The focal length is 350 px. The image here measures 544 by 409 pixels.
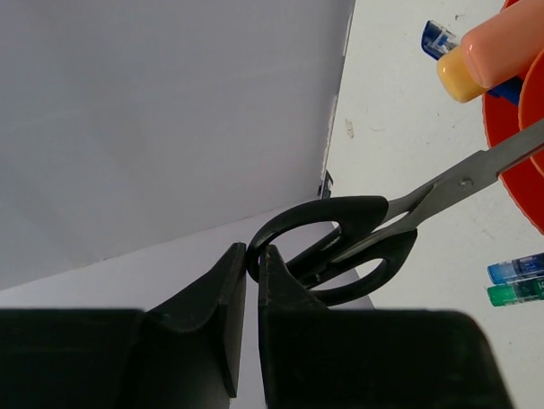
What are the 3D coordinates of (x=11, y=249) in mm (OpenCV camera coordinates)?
(-498, 86, 657)

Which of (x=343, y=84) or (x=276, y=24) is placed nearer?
(x=276, y=24)

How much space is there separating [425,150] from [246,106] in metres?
0.297

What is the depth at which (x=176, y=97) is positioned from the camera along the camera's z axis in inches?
20.37

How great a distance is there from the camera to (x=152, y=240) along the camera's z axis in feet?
2.566

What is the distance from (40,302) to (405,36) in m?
0.827

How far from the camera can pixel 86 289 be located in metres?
0.749

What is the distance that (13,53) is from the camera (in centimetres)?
40.0

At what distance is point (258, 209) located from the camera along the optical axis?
827mm

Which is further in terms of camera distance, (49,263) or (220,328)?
(49,263)

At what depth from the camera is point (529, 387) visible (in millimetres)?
336

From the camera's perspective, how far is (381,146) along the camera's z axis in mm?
482

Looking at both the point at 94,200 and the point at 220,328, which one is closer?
the point at 220,328

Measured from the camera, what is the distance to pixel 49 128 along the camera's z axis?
0.490m

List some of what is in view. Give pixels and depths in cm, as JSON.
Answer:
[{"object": "cup", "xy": [524, 173], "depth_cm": 17.1}, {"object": "scissors", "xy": [345, 238], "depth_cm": 14.2}]

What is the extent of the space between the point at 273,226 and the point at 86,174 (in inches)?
21.21

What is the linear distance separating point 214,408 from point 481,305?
0.386m

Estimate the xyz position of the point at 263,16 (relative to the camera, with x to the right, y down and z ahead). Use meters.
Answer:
(-0.011, -0.245, 0.462)
